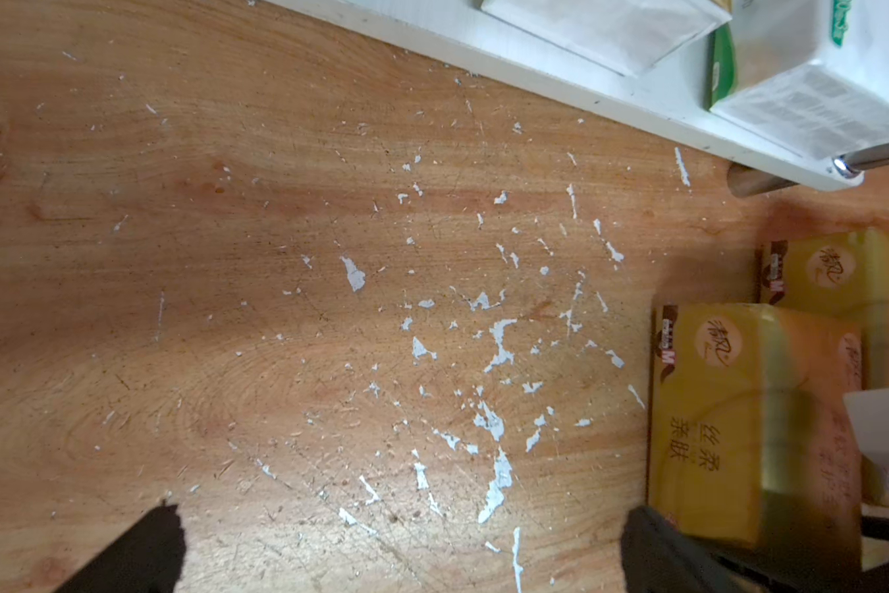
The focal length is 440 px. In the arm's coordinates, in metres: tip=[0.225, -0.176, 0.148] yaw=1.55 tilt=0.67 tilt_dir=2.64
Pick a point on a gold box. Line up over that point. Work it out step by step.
Gold box: pixel (754, 369)
Spot straight below the gripper: (302, 417)
Gap right in the picture ≈ 0.231 m
Gap up in the picture ≈ 0.019 m
Picture right, in the arm's axes = (cos(yaw), sin(yaw)) = (cos(1.55), sin(1.55)) = (0.021, 1.000)
Picture up, in the arm's axes = (-sin(yaw), cos(yaw)) = (-1.000, 0.021)
Move = gap right * picture right + gap up * picture up = 0.231 * (0.021, 1.000) + 0.019 * (-1.000, 0.021) = (-0.014, 0.231) m
New position = tip + move = (0.225, -0.176) + (-0.014, 0.231) = (0.211, 0.055) m
Length of the move = sqrt((-0.014)^2 + 0.231^2) = 0.231 m
Lined up before moving (within 0.02 m)? 0.231 >= 0.02, so no
